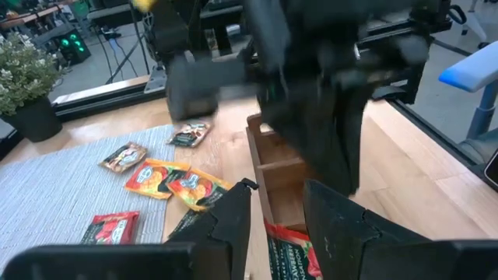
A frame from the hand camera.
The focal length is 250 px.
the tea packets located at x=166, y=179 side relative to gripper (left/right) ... Left.
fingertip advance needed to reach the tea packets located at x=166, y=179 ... 21.6 cm.
